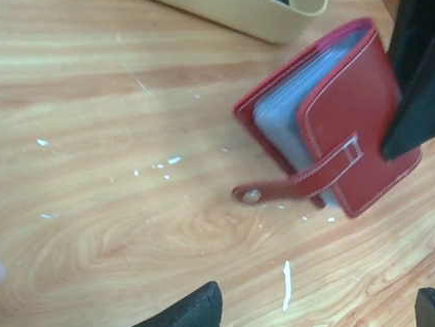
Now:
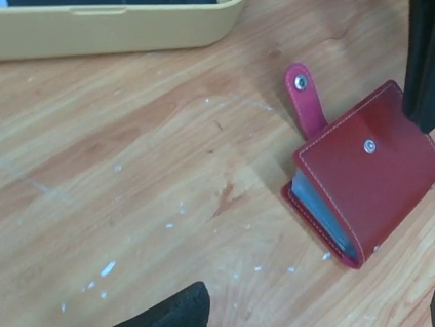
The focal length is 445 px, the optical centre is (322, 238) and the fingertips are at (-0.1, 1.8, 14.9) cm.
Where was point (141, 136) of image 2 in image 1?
[217, 82]
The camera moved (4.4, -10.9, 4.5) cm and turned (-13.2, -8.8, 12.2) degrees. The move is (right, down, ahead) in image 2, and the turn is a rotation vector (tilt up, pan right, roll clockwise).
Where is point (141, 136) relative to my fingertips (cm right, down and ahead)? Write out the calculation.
Match in image 1: (217, 82)
Lens distortion: small
Corrected for the turn = (217, 82) rotated by (13.2, 8.8, -12.2) degrees = (235, -16)
Disparity in y = -16 - 136 = -152 px
Pixels from centre = -16 - 238 = -254 px
Depth = (focal length · move down - pixels from centre · move ahead) / disparity = (445 · (-10.9) - (-254) · 4.5) / (-152) = (-4850.5 - (-1143)) / (-152) = -3707.5 / (-152) = 24.4 cm
Right of the camera = (x - centre x) · depth / focal length = (141 - 322) · 24.4 / 445 = -9.9 cm
Down from the camera = (y - centre y) · depth / focal length = (136 - 238) · 24.4 / 445 = -5.6 cm
From the fingertips = (right, down, depth) - fingertips = (-9.9, -5.6, 24.4) - (-0.1, 1.8, 14.9) = (-9.8, -7.4, 9.5) cm
Between the fingers? no
